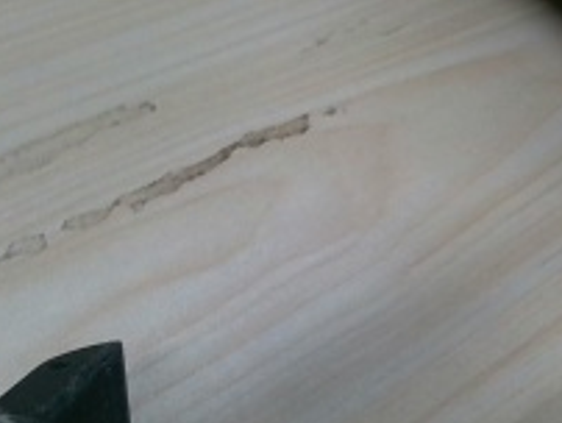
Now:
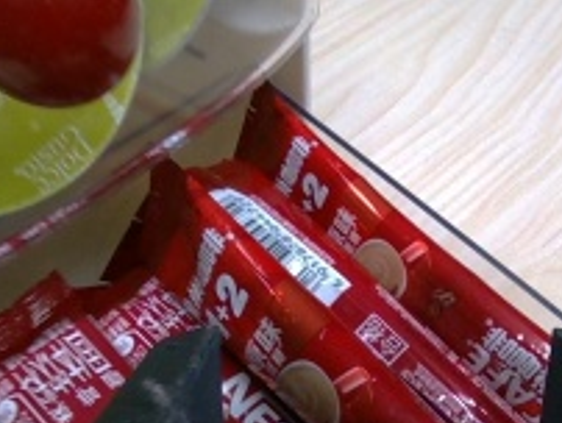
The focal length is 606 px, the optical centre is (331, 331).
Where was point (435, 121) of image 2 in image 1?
out of view
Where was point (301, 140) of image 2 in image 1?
out of view
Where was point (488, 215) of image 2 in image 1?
out of view
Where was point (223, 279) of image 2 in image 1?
out of view
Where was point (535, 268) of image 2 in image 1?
out of view
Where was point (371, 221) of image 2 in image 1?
out of view
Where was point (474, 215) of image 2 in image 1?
out of view
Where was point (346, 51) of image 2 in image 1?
out of view
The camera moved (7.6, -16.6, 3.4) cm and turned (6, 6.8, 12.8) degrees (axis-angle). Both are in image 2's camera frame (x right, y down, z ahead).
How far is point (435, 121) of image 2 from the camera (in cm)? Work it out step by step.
In image 1: out of view, so can't triangulate
Depth ≈ 26.5 cm
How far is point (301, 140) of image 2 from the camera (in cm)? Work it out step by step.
In image 1: out of view, so can't triangulate
Depth ≈ 13.2 cm
